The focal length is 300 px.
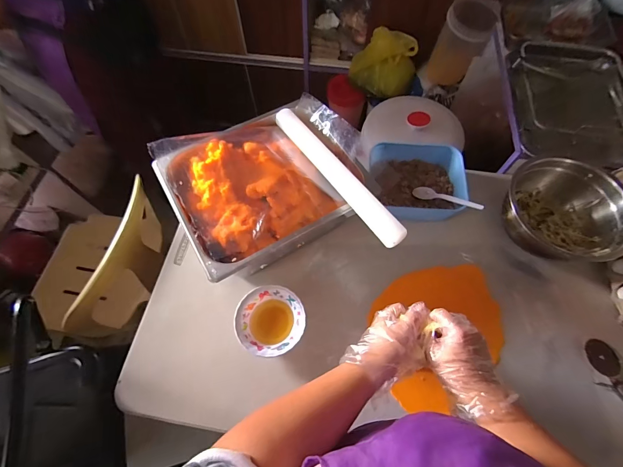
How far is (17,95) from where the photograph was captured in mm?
831

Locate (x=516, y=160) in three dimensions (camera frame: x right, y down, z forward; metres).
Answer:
(0.457, -0.162, 0.668)

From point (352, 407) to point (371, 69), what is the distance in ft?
3.688

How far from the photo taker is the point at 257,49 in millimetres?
1198

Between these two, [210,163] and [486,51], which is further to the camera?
[486,51]

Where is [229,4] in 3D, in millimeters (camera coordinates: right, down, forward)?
(-306, -850, 1112)

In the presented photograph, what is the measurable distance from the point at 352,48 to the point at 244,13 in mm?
430

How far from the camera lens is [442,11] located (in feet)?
3.241

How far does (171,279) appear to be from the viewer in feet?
1.952

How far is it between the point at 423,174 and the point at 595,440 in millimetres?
550

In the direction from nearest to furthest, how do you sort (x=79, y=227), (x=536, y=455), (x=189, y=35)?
(x=536, y=455)
(x=79, y=227)
(x=189, y=35)

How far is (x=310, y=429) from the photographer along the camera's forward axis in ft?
1.071

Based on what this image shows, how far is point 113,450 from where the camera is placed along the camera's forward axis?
1.602 ft

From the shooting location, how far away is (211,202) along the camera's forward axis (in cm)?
51.2

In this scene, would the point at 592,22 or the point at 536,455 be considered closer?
the point at 536,455

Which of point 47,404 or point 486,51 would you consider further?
point 486,51

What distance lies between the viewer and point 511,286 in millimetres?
566

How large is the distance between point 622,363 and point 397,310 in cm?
44.0

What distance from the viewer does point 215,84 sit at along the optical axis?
123.2cm

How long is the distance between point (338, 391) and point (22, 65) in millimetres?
1183

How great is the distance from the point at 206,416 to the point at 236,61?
1.241m

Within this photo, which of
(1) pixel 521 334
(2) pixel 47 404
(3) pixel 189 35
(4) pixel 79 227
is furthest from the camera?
(3) pixel 189 35

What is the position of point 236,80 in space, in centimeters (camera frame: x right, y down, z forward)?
(-31.8, -64.4, 126.4)
